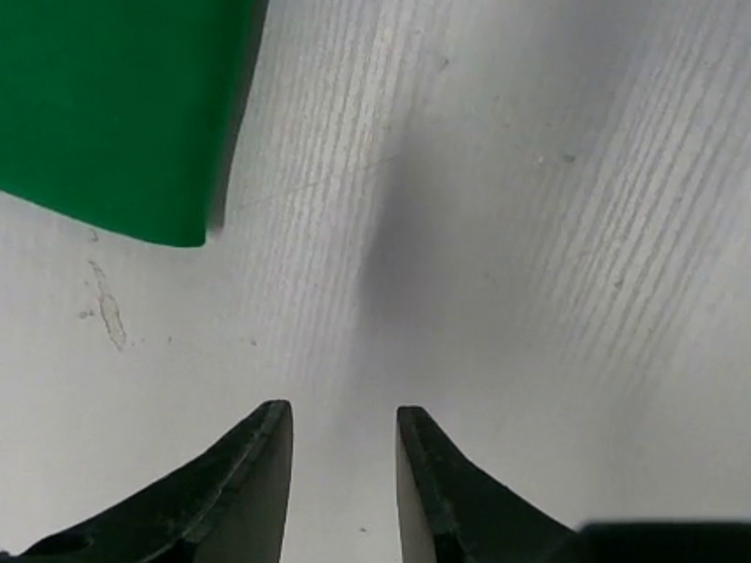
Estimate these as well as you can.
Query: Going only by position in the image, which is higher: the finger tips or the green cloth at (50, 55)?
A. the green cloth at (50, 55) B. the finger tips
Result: A
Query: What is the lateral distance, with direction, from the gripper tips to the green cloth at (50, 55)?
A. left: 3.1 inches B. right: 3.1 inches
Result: A
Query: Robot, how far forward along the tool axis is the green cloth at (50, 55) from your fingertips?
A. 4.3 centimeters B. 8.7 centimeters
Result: B
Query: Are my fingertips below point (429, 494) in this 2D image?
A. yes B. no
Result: B
